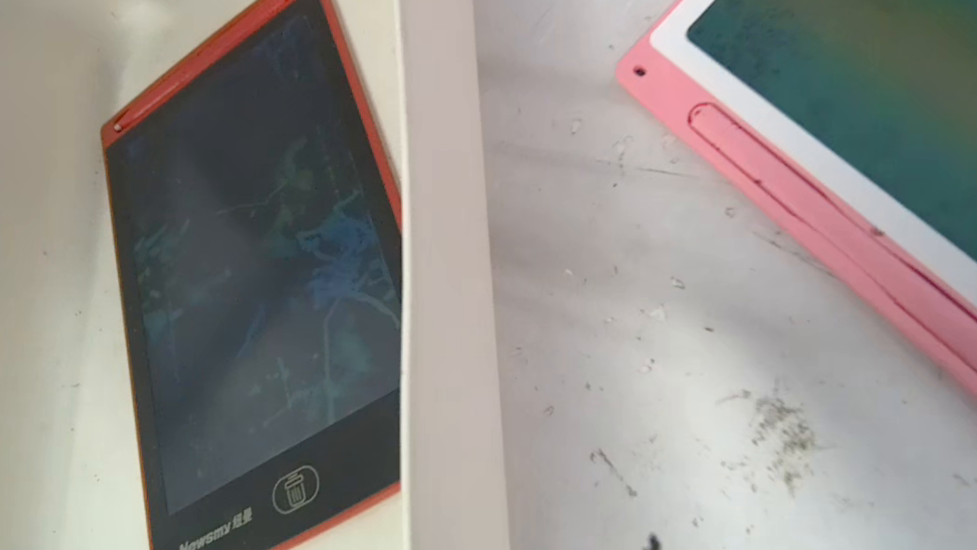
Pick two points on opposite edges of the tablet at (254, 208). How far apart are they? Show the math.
Real span ≈ 21.6 cm
Edge pixels: (233, 20), (294, 543)
Span in pixels = √((294 − 233)² + (543 − 20)²) = 527 px
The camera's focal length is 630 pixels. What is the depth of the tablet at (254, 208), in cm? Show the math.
Depth = focal length × real span ÷ span in pixels = 630 × 21.6 ÷ 527 = 25.8 cm
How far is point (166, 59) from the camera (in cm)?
31.5
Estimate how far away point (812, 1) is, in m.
0.200
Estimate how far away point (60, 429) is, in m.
0.284
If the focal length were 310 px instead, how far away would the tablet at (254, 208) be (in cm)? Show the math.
Depth = focal length × real span ÷ span in pixels = 310 × 21.6 ÷ 527 = 12.7 cm
